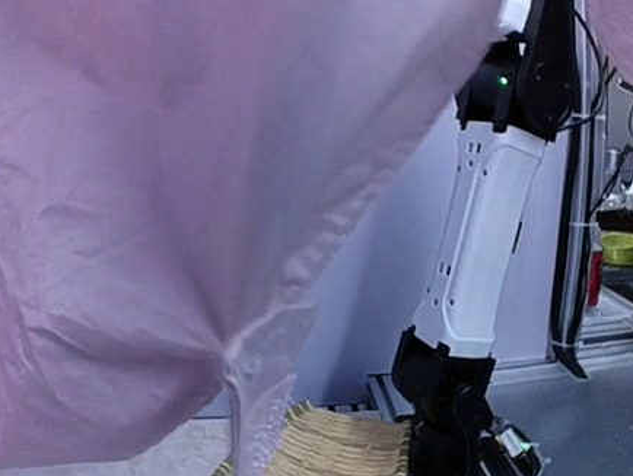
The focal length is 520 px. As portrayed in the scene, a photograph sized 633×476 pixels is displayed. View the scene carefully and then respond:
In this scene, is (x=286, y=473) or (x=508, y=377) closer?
(x=286, y=473)

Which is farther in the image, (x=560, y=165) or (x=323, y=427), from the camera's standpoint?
(x=560, y=165)

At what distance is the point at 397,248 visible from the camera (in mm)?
651

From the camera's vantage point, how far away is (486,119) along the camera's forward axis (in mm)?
397

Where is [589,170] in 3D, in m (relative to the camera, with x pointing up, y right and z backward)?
(0.093, 0.358, -0.610)

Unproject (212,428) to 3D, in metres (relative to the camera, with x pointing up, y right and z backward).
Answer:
(-0.221, -0.122, -0.565)

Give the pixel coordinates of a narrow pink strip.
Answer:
(238, 459)

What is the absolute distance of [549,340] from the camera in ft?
2.251

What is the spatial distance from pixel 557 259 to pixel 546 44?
38.8 cm

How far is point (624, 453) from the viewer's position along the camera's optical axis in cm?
45.8

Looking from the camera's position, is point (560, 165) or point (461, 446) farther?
point (560, 165)

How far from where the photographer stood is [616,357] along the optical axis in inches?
26.59

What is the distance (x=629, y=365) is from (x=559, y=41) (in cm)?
52.0

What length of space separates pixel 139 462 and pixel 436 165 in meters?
0.494

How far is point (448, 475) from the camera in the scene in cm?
43.9

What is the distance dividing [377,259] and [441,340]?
248 millimetres

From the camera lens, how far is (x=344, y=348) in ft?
2.204

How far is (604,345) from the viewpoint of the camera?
72.0 centimetres
